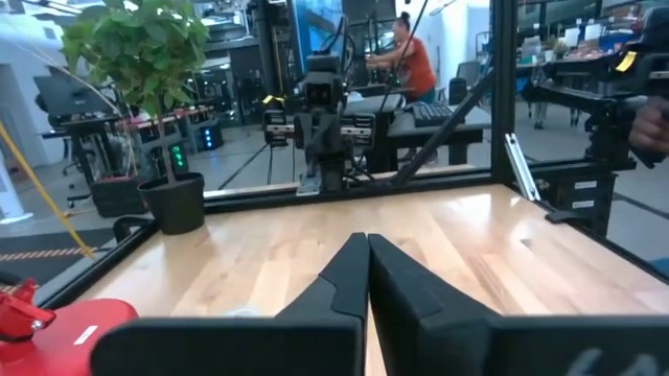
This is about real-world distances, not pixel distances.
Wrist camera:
What's the as-the-crow-flies distance from pixel <490, 92> to pixel <569, 254>? Tell me briefly.
About 37.9 cm apart.
Of pixel <85, 113> and pixel <294, 213>, which is a longer way from the camera? Tell me briefly.
Looks like pixel <85, 113>.
At what distance from the camera does pixel <490, 92> appear? Answer in a sentence.
The depth is 68.6 cm.
How far does pixel <569, 254> lie from the point of view of this shot? Tell me briefly.
About 43.4 cm from the camera.
